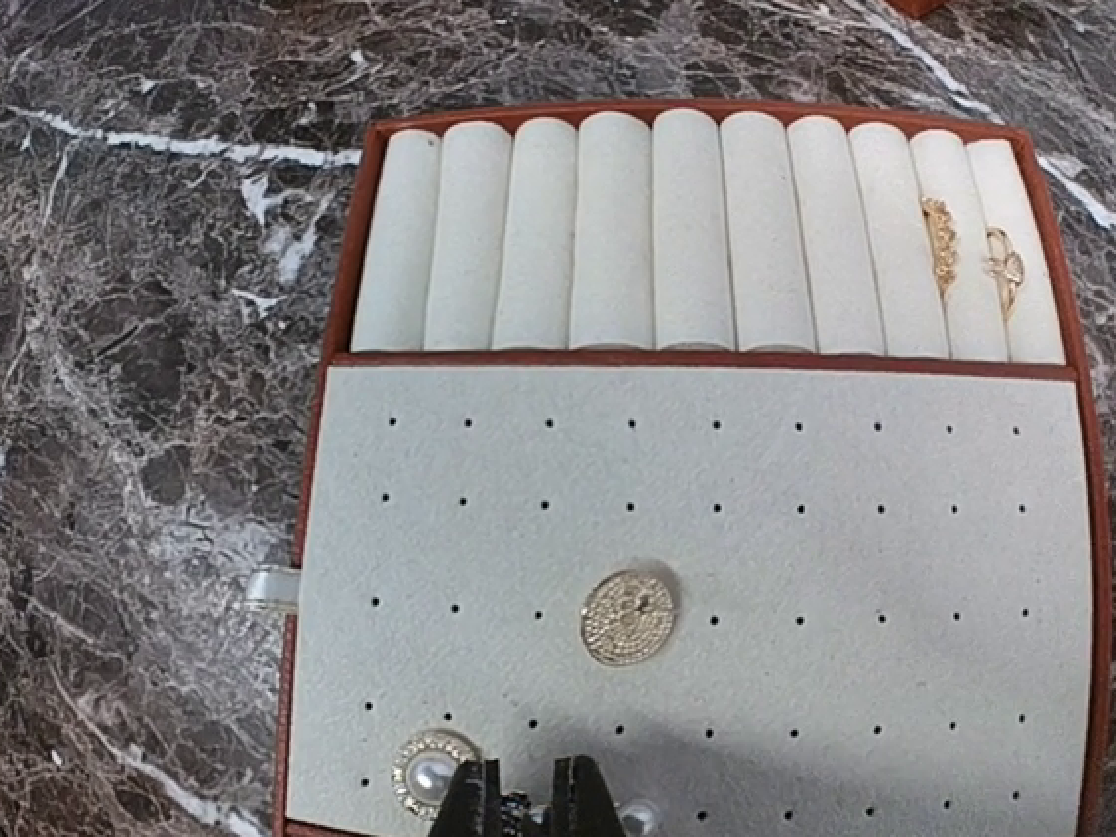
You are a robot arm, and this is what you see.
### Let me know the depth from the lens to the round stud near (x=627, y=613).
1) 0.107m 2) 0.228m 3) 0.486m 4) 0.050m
1) 0.107m

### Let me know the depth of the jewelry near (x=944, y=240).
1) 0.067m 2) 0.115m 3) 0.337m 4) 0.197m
2) 0.115m

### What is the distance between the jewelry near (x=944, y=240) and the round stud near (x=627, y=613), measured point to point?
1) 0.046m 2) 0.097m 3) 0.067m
2) 0.097m

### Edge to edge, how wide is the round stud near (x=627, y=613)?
0.015m

